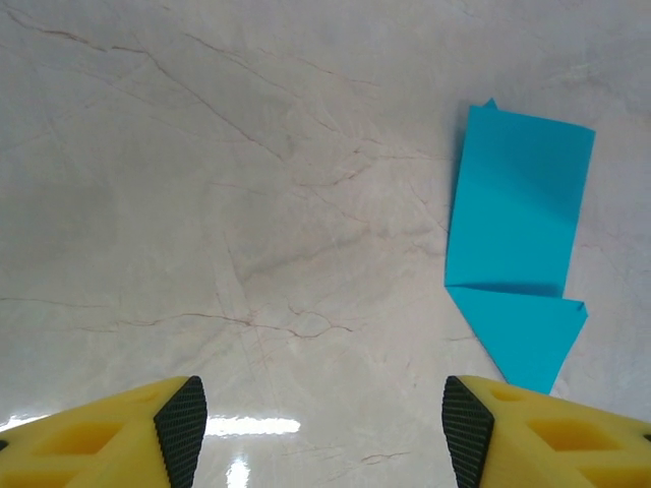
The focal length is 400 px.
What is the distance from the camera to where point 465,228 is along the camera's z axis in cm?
21.9

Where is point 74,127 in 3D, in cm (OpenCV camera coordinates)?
(-7.7, -3.7, 12.4)

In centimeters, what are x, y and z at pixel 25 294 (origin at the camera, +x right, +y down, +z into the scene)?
(-8.9, 1.5, 11.9)

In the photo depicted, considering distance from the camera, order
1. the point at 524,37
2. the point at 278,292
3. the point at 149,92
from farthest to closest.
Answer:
the point at 524,37 → the point at 278,292 → the point at 149,92

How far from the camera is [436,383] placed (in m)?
0.219

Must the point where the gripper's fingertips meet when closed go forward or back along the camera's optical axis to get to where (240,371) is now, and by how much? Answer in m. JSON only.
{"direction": "forward", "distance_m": 0.065}

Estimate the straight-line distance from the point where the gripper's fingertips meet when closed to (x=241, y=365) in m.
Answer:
0.073

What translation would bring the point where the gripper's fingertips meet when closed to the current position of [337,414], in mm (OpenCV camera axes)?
(7, 43, 91)

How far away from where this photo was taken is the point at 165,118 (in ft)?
0.452

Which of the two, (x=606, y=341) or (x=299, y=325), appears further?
(x=606, y=341)

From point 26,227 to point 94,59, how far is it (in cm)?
5.6

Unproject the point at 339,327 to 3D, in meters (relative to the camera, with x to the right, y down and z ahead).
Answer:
(0.009, 0.038, 0.182)

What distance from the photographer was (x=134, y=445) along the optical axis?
0.061 m

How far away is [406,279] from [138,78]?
14.5 cm

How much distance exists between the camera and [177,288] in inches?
5.63

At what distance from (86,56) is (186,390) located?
0.109m

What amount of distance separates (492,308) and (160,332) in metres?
0.181

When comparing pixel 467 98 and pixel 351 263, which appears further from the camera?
pixel 467 98

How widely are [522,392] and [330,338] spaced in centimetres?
10.9

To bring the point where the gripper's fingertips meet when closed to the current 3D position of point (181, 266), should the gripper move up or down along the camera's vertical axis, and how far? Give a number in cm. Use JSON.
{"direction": "up", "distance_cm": 2.7}

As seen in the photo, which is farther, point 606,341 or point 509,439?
point 606,341

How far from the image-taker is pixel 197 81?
14.3cm

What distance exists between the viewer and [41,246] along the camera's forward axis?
121mm

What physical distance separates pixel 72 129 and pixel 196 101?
0.136 feet

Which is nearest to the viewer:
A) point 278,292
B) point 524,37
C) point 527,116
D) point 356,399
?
point 278,292

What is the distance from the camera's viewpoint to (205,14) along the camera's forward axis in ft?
0.469

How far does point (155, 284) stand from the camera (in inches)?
5.47
